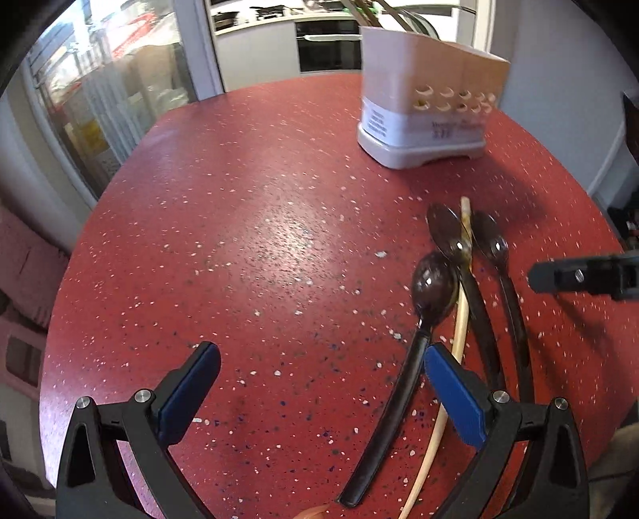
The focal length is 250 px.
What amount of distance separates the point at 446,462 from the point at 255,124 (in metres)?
0.402

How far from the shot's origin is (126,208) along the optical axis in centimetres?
22.4

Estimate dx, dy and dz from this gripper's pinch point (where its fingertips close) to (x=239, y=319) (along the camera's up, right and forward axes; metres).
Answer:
(0.006, -0.051, 0.014)

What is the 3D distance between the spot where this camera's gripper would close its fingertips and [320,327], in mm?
9

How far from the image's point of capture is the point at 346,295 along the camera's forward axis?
14.9 cm

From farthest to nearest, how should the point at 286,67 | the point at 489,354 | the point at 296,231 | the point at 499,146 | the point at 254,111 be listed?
the point at 286,67
the point at 254,111
the point at 499,146
the point at 296,231
the point at 489,354

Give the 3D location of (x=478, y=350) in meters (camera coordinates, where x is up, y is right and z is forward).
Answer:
(-0.047, 0.093, 0.122)

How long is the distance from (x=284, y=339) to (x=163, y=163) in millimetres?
304

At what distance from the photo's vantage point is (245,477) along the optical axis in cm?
9.4

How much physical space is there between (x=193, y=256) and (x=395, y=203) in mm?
165

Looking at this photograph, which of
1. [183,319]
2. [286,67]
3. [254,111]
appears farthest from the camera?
[286,67]

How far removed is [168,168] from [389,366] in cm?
33.0

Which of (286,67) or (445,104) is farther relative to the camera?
(286,67)

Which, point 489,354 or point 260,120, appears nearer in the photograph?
point 489,354

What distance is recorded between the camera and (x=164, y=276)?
0.165m

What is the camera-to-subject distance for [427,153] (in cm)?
20.2

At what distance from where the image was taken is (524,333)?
0.118m

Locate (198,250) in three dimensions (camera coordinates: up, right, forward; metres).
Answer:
(0.018, -0.097, 0.176)

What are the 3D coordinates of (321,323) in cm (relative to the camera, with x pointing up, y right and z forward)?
(-2.9, -0.1, 14.0)

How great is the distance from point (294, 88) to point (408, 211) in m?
0.394

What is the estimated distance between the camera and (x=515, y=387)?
0.106 metres

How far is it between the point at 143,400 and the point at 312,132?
0.968ft

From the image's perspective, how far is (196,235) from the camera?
18.4 cm

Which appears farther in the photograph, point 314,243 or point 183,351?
point 314,243

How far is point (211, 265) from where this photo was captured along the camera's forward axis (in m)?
0.167

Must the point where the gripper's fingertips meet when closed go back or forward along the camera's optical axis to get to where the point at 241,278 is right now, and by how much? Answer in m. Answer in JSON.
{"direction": "forward", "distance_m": 0.029}

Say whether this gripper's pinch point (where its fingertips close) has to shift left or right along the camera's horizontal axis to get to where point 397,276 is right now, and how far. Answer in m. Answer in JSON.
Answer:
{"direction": "right", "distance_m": 0.048}
